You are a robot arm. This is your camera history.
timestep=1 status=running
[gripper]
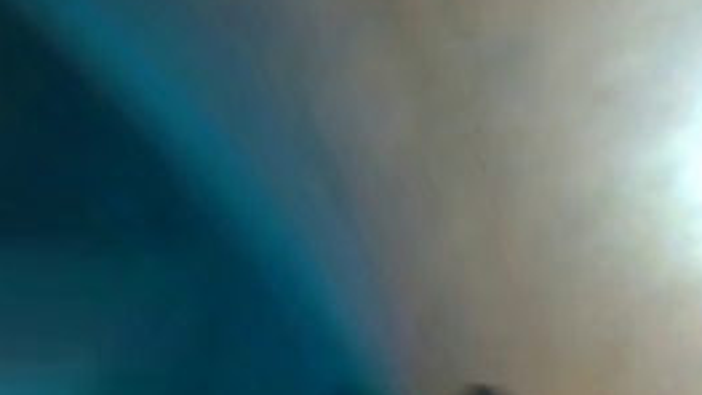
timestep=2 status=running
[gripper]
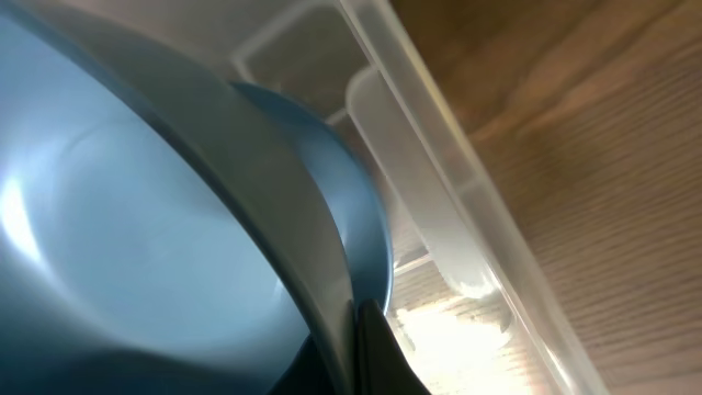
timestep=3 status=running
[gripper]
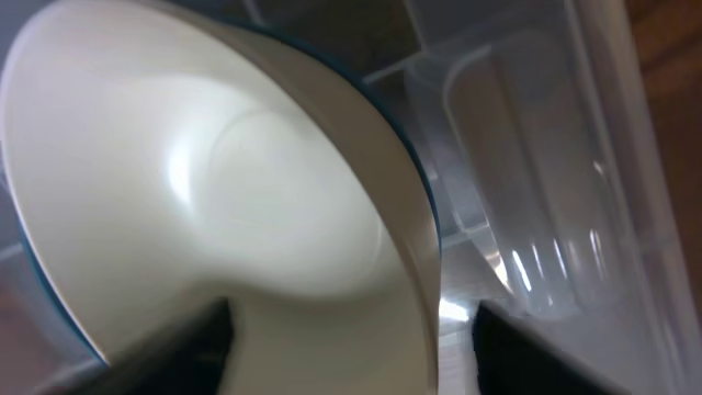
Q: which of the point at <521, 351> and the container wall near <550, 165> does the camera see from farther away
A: The container wall near <550, 165>
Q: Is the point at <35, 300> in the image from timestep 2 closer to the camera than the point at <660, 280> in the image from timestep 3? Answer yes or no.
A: Yes
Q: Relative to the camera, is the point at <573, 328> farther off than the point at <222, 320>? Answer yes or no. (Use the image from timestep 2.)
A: Yes
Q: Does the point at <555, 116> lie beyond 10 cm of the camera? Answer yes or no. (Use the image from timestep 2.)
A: Yes
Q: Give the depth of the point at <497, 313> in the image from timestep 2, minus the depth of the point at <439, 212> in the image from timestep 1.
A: 10.3 cm
